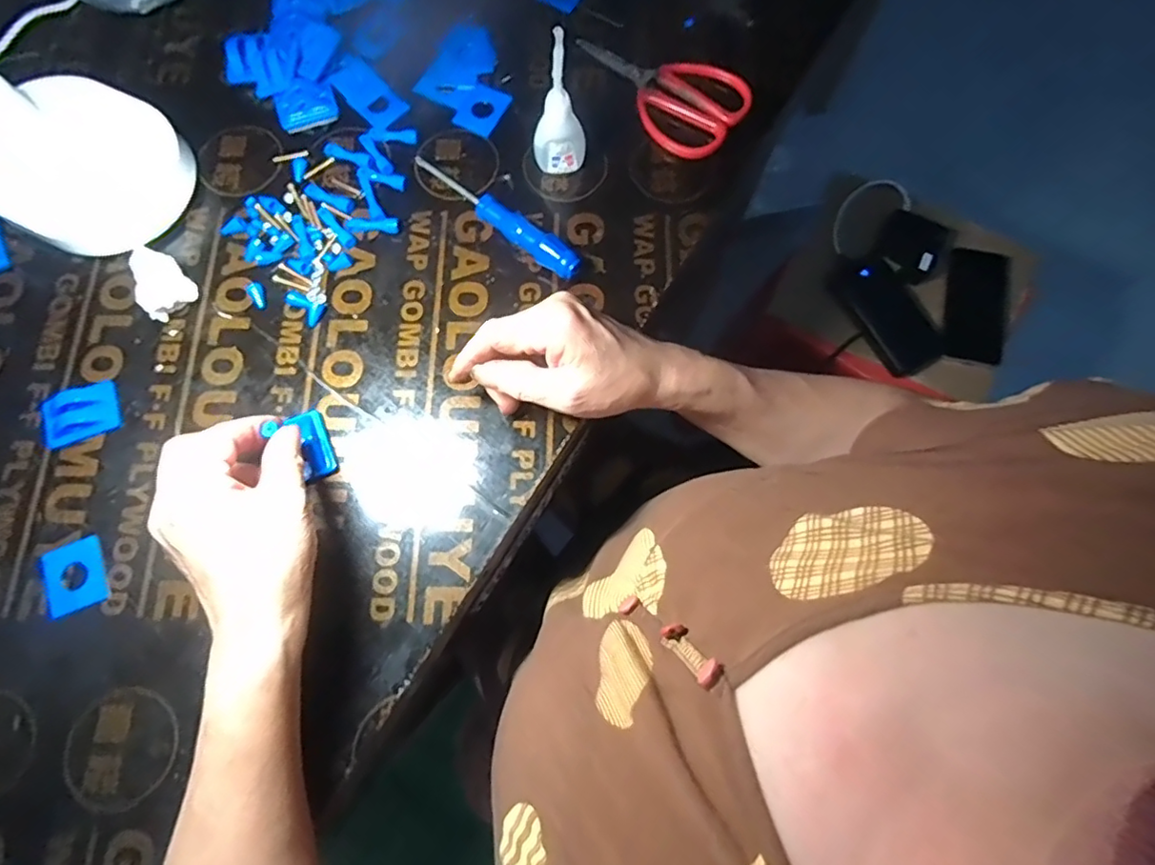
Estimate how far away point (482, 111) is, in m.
0.44
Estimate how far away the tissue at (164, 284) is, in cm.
39.0
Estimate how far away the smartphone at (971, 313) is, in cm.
76.2
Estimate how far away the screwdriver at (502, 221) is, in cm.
41.2
